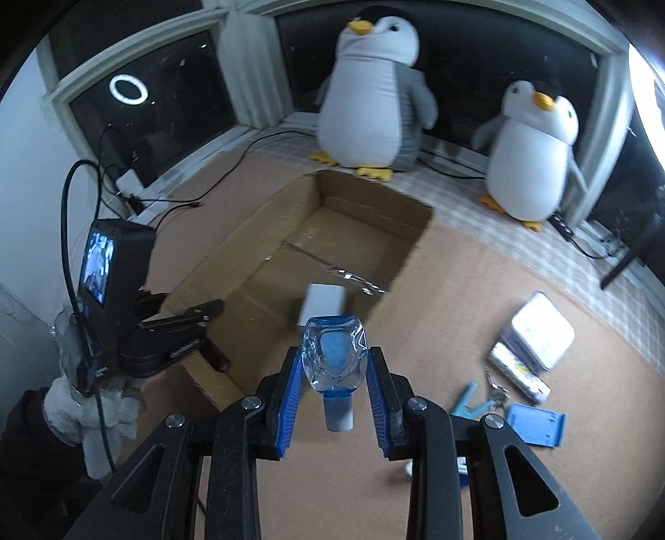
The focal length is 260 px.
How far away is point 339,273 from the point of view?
10.98 inches

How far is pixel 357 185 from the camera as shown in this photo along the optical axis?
285 millimetres

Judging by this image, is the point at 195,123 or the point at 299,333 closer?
the point at 299,333

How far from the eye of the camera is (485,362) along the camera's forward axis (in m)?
0.211

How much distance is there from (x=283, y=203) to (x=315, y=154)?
20.3cm

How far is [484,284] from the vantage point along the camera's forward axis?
10.07 inches

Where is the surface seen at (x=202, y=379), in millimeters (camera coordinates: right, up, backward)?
(-107, -75, -181)

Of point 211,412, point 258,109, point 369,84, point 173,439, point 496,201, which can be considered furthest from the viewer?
point 258,109

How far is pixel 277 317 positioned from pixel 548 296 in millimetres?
323

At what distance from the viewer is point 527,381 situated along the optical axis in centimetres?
18.2

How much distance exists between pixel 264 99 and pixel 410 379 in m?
0.665

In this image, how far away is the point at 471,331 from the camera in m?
0.230

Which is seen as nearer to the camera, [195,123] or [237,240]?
[237,240]

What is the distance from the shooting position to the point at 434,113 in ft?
0.943

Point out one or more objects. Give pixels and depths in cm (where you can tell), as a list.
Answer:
- blue phone stand (534, 424): 16.3 cm
- small clear blue bottle (335, 357)
- charger (324, 301): 23.7 cm
- white tin (540, 328): 19.4 cm
- lighter (520, 376): 18.7 cm
- box (258, 233): 28.1 cm

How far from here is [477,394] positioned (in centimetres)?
19.7

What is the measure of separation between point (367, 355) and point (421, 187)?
0.330 metres

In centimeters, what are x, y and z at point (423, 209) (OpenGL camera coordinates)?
(9.1, 8.1, -24.2)
